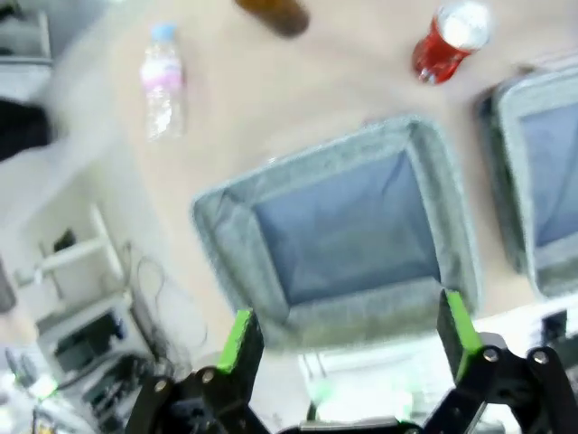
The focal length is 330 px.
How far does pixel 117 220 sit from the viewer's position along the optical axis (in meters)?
1.512

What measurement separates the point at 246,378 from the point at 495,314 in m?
0.385

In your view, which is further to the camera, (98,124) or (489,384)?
(98,124)

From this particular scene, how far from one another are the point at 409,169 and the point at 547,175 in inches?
6.96

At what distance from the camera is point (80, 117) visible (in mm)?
1456

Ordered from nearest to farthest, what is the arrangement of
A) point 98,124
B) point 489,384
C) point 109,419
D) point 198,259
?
point 489,384, point 198,259, point 109,419, point 98,124

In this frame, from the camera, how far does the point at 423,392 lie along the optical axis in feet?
1.829

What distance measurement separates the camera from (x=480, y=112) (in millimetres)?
309

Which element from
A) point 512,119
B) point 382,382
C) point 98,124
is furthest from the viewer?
point 98,124

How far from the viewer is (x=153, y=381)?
0.303 ft

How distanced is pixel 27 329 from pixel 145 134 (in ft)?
4.297

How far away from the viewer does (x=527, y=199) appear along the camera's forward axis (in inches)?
12.31

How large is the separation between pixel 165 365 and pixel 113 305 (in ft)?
1.581

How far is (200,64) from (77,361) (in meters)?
1.538

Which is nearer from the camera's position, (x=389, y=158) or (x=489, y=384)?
(x=489, y=384)

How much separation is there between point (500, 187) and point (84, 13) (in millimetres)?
2091

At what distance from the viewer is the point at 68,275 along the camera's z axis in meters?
1.400

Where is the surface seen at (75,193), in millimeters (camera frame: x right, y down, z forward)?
(-1205, -159, 1571)

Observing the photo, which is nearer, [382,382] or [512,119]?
[512,119]

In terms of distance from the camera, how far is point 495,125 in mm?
291

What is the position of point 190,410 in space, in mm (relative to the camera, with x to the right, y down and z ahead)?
(-32, 60, 89)

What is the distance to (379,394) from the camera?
0.565 m

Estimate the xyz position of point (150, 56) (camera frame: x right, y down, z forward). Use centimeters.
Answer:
(-18.4, -21.9, 36.8)
